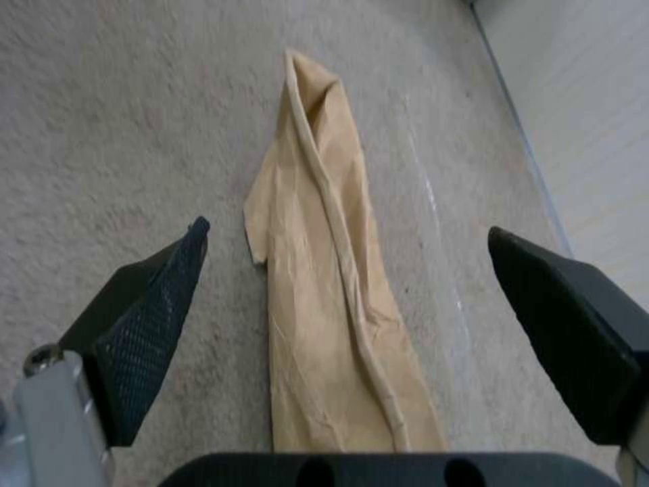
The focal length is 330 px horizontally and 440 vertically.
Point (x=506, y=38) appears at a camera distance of 725 mm.
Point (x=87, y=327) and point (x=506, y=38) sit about 870 mm from each other.
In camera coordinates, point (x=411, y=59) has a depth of 400 mm.
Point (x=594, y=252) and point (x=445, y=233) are 423 mm apart.
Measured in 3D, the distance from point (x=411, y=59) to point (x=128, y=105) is 331 mm.
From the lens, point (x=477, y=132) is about 450 mm away.
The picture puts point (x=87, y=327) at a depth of 72 mm.
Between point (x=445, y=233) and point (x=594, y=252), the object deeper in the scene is point (x=594, y=252).
